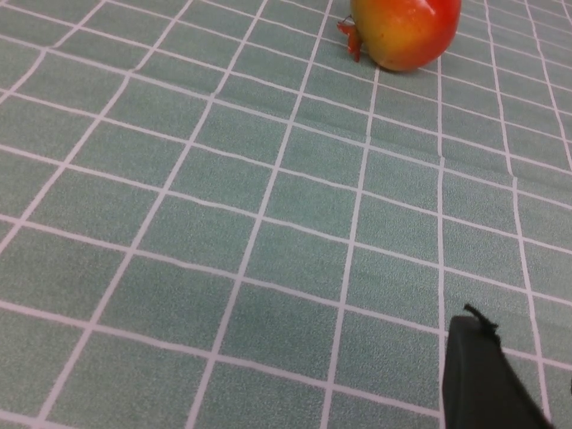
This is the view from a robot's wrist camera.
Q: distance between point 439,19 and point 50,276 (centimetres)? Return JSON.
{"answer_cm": 27.8}
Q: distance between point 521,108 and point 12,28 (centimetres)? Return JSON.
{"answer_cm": 34.0}
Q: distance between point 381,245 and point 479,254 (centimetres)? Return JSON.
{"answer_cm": 5.6}
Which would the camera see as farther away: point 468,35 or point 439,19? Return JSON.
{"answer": "point 468,35"}
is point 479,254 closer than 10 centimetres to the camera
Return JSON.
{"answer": false}
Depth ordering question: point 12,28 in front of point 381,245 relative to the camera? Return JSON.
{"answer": false}
